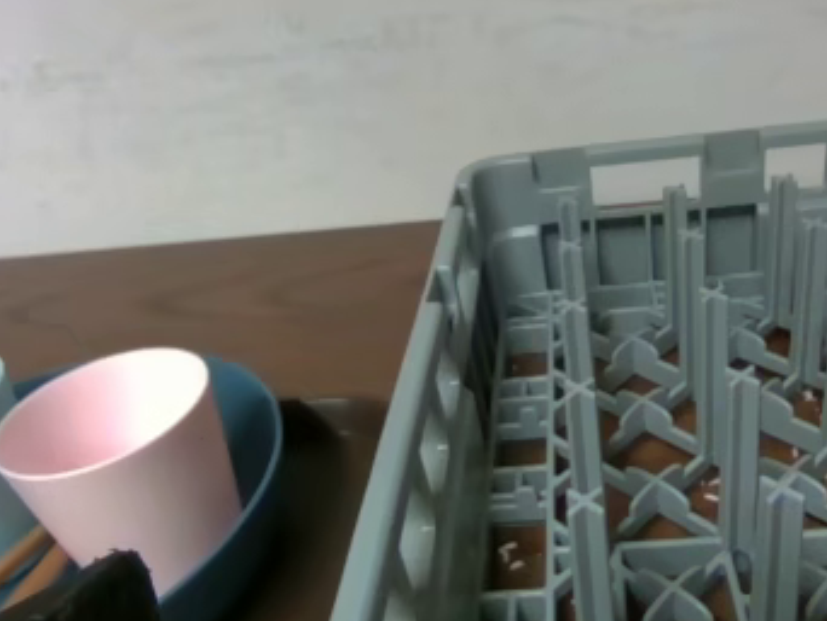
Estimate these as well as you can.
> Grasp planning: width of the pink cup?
The pink cup is roughly 7.1 cm across.
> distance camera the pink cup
The distance from the camera to the pink cup is 26.0 cm.
